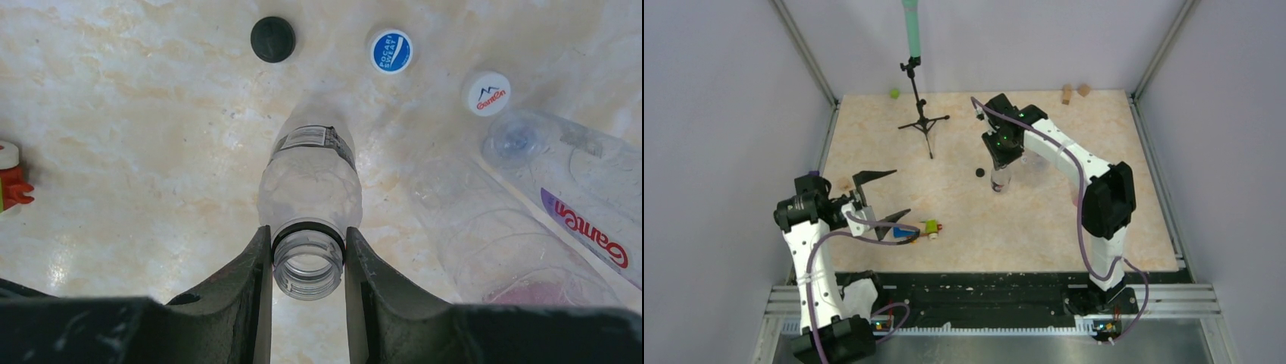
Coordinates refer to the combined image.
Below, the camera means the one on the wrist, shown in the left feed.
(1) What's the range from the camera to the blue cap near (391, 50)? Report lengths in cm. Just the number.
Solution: 22.0
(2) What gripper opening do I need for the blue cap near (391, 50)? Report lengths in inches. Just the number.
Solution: 1.0
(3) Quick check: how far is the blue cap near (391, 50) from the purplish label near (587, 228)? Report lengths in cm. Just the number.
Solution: 15.2
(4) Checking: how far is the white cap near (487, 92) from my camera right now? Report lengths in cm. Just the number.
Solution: 23.4
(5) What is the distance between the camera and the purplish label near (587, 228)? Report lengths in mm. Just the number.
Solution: 158
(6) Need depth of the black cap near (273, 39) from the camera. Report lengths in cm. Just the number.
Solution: 21.8
